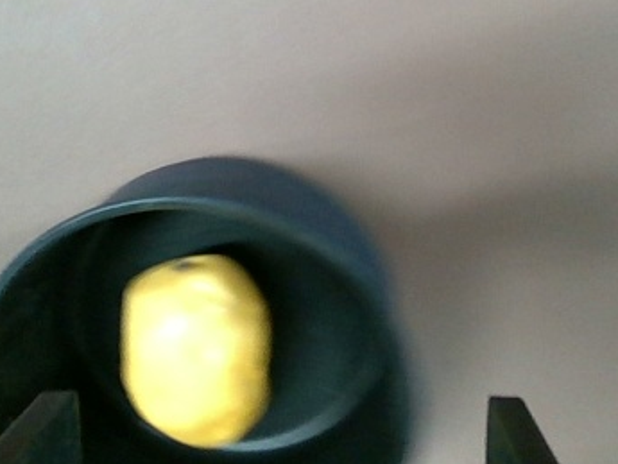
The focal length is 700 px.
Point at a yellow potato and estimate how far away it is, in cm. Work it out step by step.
Pixel: (194, 317)
Edge pixels: (193, 445), (198, 255)
Apparent size = sqrt((198 - 193)**2 + (445 - 255)**2) = 190 px
Actual size ~ 7.8 cm
Distance = focal length * actual size / apparent size = 700 * 7.8 / 190 = 28.7 cm
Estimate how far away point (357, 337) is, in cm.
32.5
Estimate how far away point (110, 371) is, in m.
0.333
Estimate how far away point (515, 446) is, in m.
0.125
